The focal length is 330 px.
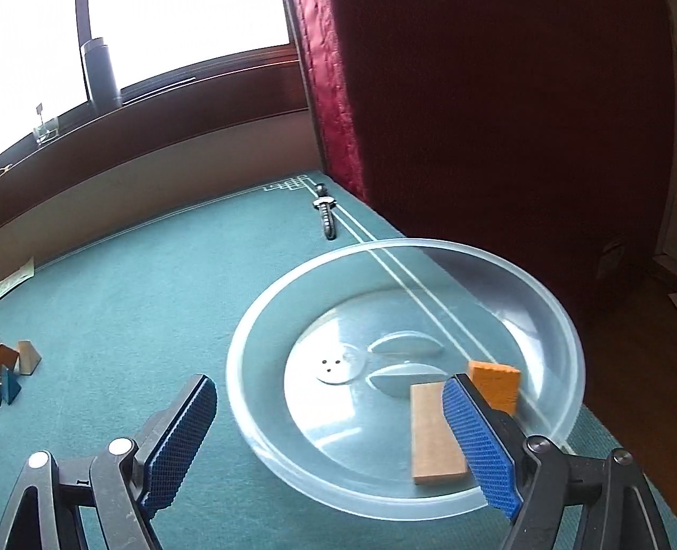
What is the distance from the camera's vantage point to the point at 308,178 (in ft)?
1.946

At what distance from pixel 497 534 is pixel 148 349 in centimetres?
29.8

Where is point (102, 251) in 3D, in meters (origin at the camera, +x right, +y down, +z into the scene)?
(-0.416, -0.045, 0.468)

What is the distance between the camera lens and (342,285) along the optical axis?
0.289 m

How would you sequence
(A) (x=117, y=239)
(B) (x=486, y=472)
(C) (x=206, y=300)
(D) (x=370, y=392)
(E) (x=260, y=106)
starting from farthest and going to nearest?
(E) (x=260, y=106)
(A) (x=117, y=239)
(C) (x=206, y=300)
(D) (x=370, y=392)
(B) (x=486, y=472)

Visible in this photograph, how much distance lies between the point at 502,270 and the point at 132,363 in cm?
32.5

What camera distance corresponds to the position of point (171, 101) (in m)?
0.522

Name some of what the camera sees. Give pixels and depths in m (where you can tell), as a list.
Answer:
- wooden block [434, 435]: 0.152 m
- orange block [495, 385]: 0.163 m
- clear bowl [437, 246]
- red curtain [330, 73]: 0.421 m
- wristwatch [327, 217]: 0.403 m

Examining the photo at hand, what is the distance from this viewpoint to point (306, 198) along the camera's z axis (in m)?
0.504

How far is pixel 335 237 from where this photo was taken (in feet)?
1.248

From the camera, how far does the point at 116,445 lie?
0.205 ft

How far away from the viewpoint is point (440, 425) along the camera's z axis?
0.156 metres

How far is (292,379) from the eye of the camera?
0.217 m

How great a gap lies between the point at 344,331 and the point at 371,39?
379 millimetres

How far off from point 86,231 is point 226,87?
428mm

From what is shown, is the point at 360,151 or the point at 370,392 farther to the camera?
the point at 360,151

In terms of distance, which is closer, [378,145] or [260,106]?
[378,145]

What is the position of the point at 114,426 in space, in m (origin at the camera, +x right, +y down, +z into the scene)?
(-0.169, 0.113, 0.186)
